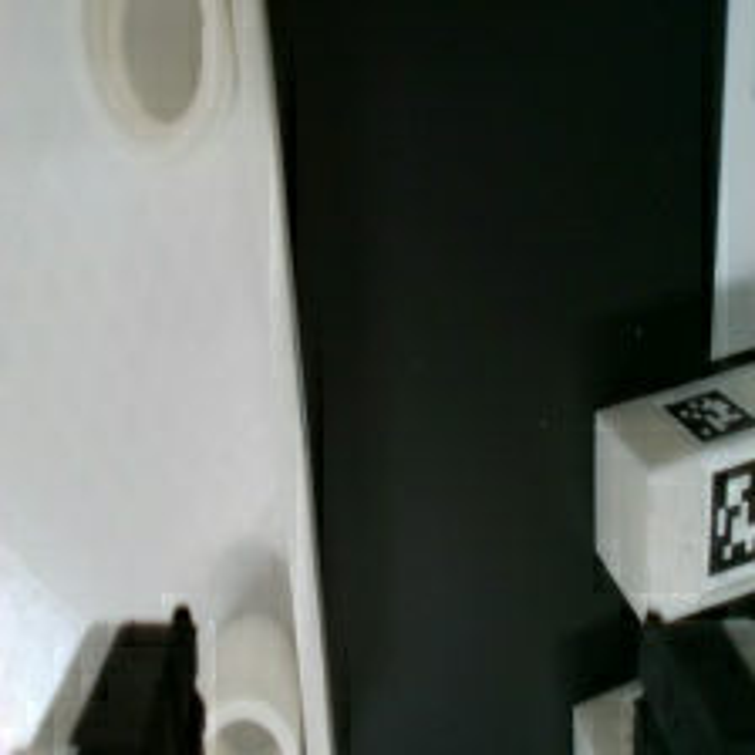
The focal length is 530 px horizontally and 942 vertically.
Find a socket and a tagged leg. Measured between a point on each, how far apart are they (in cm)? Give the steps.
Socket: at (160, 62), depth ~ 13.9 cm
Tagged leg: at (675, 473), depth ~ 15.4 cm
Difference in the image plane ~ 15.5 cm
Depth difference = 15.4 - 13.9 = 1.5 cm
Total distance = sqrt(difference in the image plane**2 + depth difference**2) = sqrt(15.5**2 + 1.5**2) = 15.6 cm
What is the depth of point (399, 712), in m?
0.189
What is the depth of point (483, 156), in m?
0.162
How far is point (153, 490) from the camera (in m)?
0.160
